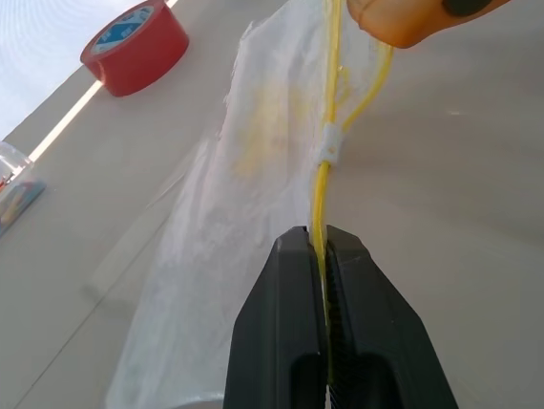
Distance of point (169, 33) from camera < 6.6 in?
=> No
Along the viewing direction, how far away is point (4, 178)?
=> Its depth is about 381 mm.
